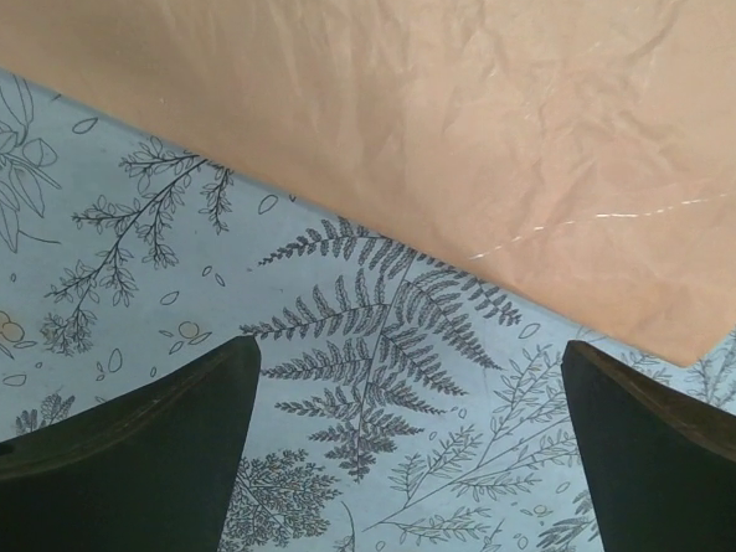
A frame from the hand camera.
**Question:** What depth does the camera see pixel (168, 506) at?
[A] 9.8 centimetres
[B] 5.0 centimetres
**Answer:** [A]

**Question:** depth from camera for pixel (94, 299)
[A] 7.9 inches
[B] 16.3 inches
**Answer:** [A]

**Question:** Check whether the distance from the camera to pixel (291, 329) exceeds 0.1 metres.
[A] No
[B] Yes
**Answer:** [B]

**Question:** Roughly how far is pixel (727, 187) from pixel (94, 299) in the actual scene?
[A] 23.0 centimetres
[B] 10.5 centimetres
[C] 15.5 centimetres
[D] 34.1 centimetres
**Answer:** [A]

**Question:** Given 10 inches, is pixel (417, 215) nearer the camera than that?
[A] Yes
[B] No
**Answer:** [A]

